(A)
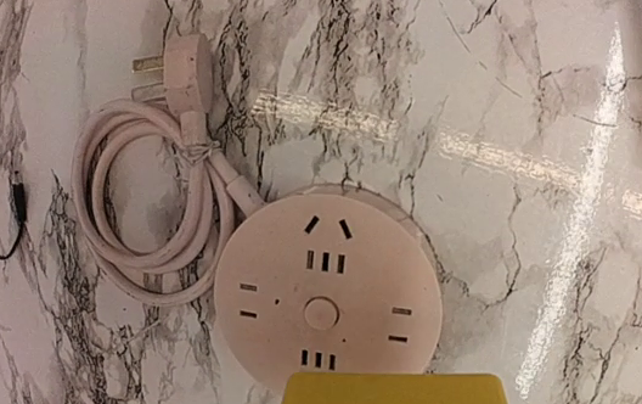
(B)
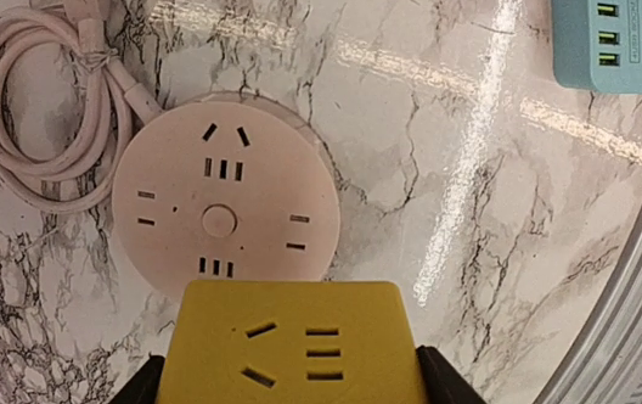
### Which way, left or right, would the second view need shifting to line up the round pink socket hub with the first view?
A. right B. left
A

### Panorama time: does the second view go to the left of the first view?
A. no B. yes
A

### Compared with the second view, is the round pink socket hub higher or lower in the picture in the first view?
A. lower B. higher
A

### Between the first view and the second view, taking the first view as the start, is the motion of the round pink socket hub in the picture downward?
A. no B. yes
A

